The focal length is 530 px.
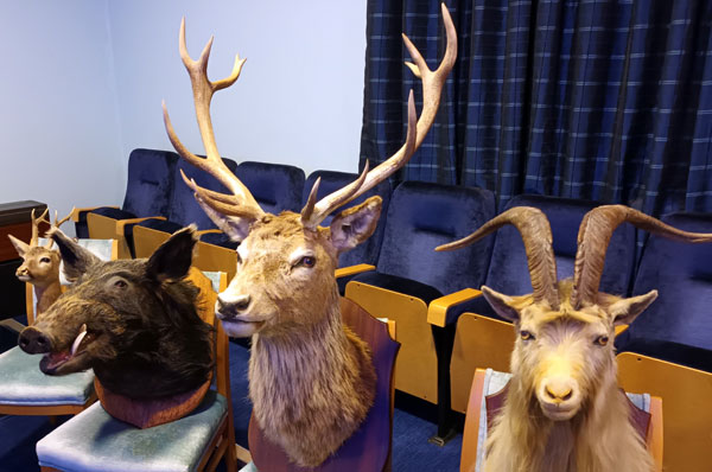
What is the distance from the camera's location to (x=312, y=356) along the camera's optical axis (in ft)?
3.64

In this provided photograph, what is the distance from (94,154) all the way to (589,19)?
160 inches

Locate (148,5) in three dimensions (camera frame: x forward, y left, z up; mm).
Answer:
(4266, 1652, 1841)

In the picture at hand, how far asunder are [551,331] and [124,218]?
3465 millimetres

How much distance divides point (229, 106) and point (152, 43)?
1044 millimetres

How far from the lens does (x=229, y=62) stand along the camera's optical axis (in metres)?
3.84

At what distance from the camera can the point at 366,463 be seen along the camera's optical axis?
1.17 m

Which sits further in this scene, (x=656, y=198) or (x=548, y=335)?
(x=656, y=198)

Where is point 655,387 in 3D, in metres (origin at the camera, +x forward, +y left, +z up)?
(1.46, -0.82, -0.41)

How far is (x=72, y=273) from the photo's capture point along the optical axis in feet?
4.37

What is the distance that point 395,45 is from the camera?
2.80 meters

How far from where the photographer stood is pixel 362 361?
1229 mm

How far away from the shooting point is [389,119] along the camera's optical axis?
2.87 m

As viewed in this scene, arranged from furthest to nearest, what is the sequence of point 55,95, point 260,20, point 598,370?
point 55,95 → point 260,20 → point 598,370

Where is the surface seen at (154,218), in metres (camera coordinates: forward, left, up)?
(3.46, 1.30, 0.11)

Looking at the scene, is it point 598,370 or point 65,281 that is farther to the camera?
point 65,281

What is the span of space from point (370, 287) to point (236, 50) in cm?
246

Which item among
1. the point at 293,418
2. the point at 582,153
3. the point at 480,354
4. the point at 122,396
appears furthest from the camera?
the point at 582,153

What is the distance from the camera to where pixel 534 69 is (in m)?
2.37

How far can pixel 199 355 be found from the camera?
1.39 m

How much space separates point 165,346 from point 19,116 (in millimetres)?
3700

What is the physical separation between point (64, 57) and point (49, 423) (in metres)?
3.18

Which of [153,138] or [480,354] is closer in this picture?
[480,354]
